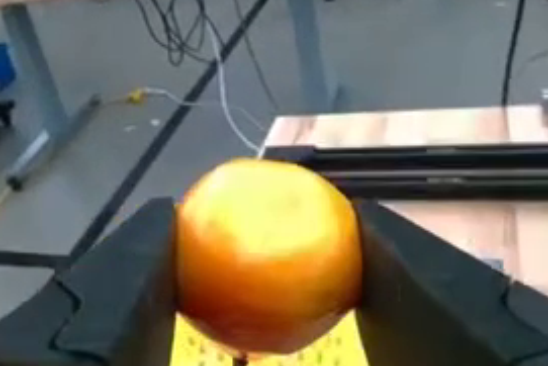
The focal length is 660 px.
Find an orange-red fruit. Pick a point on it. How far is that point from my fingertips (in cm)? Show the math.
Where the fingertips would meet: pixel (266, 235), depth: about 11.0 cm
Orange-red fruit: pixel (269, 245), depth: about 8.8 cm
Forward = object depth - fingertip depth = 8.8 - 11.0 = -2.2 cm
Right of the fingertips: about -0.2 cm
Down from the fingertips: about -0.2 cm
Total distance = sqrt(forward^2 + right^2 + down^2) = sqrt((-2.2)^2 + (-0.2)^2 + (-0.2)^2) = 2.2 cm
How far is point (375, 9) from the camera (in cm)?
340.2
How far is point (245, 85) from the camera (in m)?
2.973
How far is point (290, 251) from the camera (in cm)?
8.8
